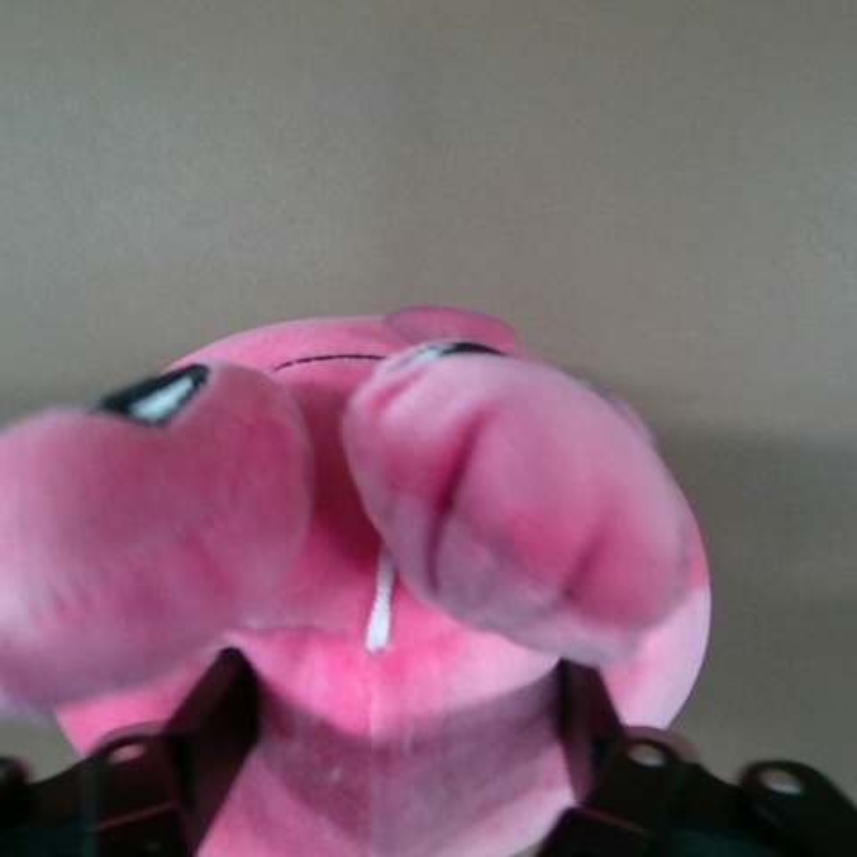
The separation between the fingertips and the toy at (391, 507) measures 7.6 cm.
